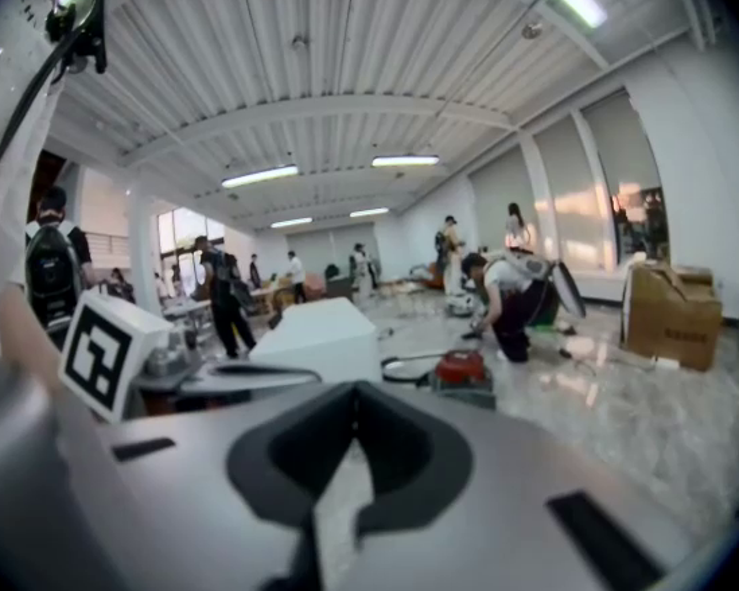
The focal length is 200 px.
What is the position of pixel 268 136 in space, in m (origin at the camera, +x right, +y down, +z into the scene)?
(-1.370, -2.201, 2.143)

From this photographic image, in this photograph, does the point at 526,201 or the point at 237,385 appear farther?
the point at 526,201

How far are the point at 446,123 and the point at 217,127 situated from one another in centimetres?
313.0

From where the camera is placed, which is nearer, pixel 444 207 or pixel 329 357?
pixel 329 357

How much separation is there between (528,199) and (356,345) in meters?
3.678

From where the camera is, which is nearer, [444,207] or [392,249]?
[444,207]

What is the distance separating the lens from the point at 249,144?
7.102 ft

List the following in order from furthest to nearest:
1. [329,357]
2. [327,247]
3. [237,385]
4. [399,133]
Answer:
[327,247]
[399,133]
[329,357]
[237,385]

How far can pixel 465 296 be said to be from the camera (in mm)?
2871

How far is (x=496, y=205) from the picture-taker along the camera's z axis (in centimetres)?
344.0

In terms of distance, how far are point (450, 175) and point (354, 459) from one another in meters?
5.190

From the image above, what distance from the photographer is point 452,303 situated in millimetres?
2833

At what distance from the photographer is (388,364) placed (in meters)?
1.885

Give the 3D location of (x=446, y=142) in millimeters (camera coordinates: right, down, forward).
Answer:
(1423, -2717, 2993)

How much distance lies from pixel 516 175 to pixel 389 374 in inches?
149.78

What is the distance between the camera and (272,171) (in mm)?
2506

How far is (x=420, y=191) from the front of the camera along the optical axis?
5248 mm

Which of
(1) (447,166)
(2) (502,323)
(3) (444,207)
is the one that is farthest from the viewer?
(3) (444,207)

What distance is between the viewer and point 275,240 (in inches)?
211.50

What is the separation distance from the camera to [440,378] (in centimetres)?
91.3

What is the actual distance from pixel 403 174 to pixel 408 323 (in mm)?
2810

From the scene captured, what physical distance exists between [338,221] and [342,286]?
2.608 m

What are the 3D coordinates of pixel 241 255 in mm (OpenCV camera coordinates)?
(-3752, -1168, 5230)
